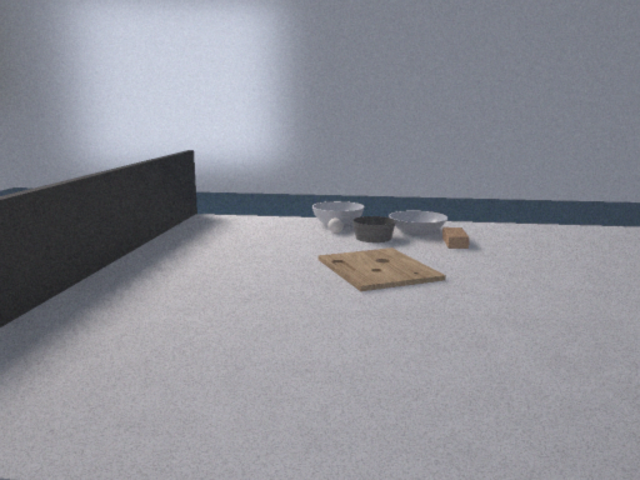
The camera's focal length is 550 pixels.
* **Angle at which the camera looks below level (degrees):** 14
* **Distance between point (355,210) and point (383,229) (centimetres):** 15.5
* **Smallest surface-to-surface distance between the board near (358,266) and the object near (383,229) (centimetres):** 8.3
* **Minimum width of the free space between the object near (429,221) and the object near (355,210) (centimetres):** 7.7
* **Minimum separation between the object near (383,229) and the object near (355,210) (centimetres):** 4.7
